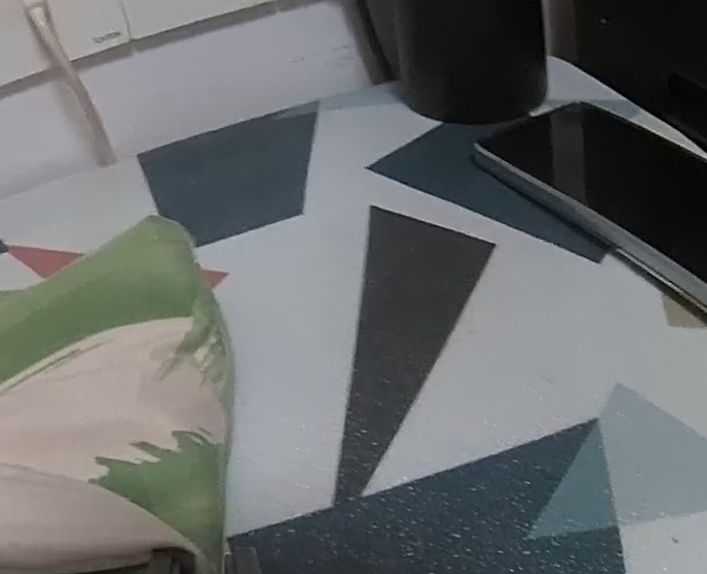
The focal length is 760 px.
[request] How far into the scene is the point at (423, 35), counting from the camera?
[reply] Approx. 390 mm.
[request] Measure how much further back the point at (695, 104) is relative to the point at (540, 373).
[reply] Approx. 123 mm.
[request] depth from camera for the point at (182, 25)
[reply] Approx. 412 mm.
[request] 400 mm — is the point at (478, 482) closer than that to the camera?
[reply] Yes.
[request] Looking at this photo, what's the depth of the point at (248, 247)?
[reply] Approx. 335 mm.
